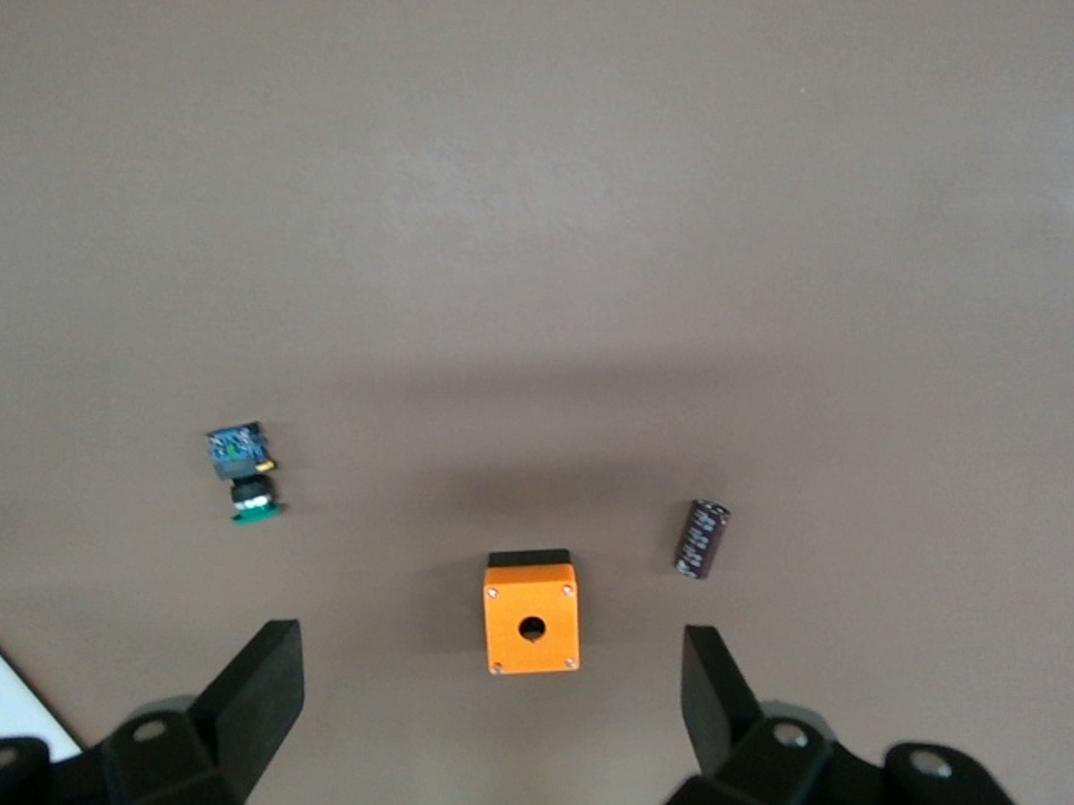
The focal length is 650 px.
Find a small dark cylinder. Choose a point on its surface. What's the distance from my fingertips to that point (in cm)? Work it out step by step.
Where the fingertips would meet: pixel (498, 641), depth ≈ 16.4 cm
Small dark cylinder: pixel (703, 539), depth ≈ 53.8 cm
Ahead = object depth - fingertip depth = 53.8 - 16.4 = 37.4 cm
Right of the fingertips ≈ 14.6 cm
Down from the fingertips ≈ 5.1 cm
Total distance = √(ahead² + right² + down²) = √(37.4² + 14.6² + 5.1²) = 40.5 cm
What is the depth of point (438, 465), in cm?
54.5
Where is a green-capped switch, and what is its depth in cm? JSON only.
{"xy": [244, 472], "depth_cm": 51.2}
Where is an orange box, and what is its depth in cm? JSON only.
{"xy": [529, 618], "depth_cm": 52.0}
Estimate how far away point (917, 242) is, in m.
0.519
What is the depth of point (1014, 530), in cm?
57.3
